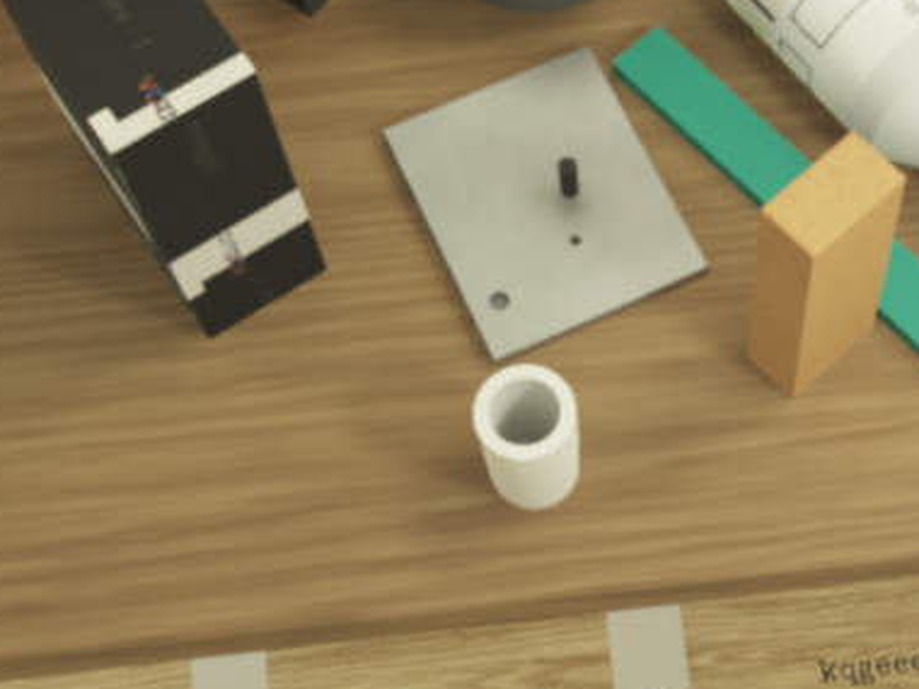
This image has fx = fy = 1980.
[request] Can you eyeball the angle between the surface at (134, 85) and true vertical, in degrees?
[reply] 90
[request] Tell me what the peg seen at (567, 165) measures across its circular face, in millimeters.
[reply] 8
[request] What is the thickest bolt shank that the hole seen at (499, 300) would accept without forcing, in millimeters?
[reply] 8
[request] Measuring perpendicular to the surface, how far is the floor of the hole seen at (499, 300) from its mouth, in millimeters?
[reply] 7
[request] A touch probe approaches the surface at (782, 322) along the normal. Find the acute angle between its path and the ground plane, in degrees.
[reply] 0
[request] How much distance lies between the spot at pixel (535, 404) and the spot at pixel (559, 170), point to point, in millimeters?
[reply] 102
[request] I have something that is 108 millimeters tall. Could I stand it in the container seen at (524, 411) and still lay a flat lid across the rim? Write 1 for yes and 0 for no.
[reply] 0
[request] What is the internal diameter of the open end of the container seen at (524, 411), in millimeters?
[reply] 26
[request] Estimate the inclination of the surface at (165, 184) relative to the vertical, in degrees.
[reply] 0
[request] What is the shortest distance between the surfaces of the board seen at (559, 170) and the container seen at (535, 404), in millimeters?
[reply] 27
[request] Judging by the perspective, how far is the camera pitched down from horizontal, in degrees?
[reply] 65
